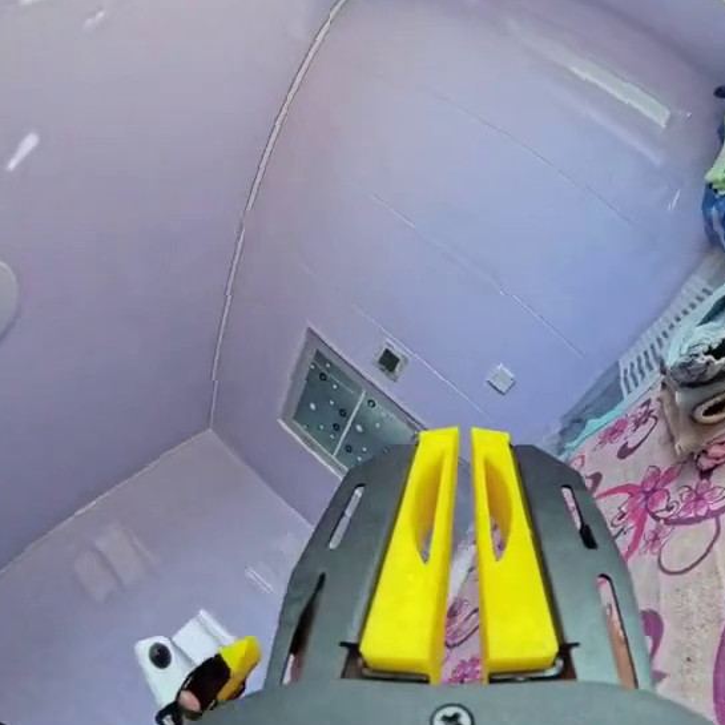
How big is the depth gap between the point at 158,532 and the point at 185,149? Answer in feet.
Around 2.9 feet deeper.
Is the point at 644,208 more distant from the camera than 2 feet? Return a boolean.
true
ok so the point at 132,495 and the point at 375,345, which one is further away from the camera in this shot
The point at 132,495 is deeper.
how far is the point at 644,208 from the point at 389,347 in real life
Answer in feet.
Roughly 4.8 feet.
